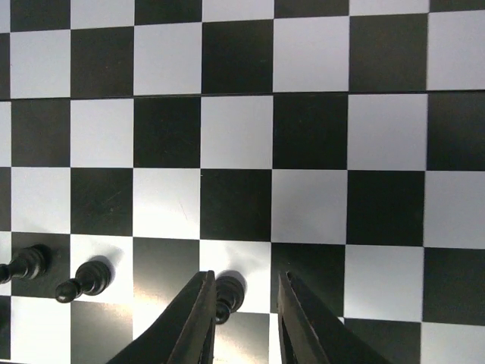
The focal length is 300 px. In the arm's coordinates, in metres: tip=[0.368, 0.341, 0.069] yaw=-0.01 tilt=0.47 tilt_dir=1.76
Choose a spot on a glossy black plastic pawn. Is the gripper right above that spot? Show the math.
Glossy black plastic pawn: pixel (92, 280)
Where the gripper would land: (253, 262)
Error right in the picture ≈ -0.071 m
Error up in the picture ≈ -0.008 m
Picture right, in the arm's axes = (cos(yaw), sin(yaw)) = (cos(-0.01), sin(-0.01)) = (1.000, -0.010)
Picture up, in the arm's axes = (-sin(yaw), cos(yaw)) = (0.010, 1.000)
Move = error right × picture right + error up × picture up = -0.071 × (1.000, -0.010) + (-0.008) × (0.010, 1.000) = (-0.071, -0.007) m
Goal = tip + move = (0.368, 0.341) + (-0.071, -0.007) = (0.297, 0.334) m
Distance to move = √((-0.071)² + (-0.007)²) = 0.071 m
Lined up (within 0.02 m)? 0.071 ≥ 0.02, so no
